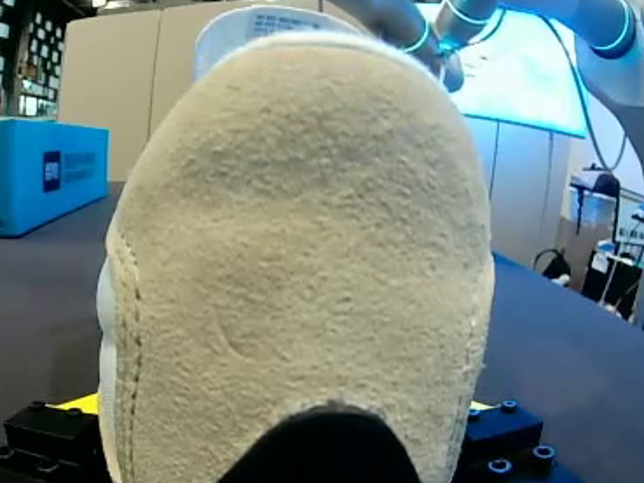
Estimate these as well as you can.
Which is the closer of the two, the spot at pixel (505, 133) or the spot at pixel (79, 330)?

The spot at pixel (79, 330).

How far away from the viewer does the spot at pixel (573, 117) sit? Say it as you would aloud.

One hundred fifty-three centimetres.

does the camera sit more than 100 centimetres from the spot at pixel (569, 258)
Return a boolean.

True

